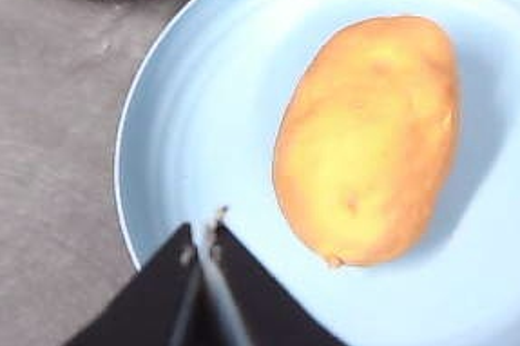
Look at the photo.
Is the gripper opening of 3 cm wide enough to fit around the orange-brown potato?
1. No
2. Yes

1. No

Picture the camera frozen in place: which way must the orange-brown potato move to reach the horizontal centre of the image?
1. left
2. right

1. left

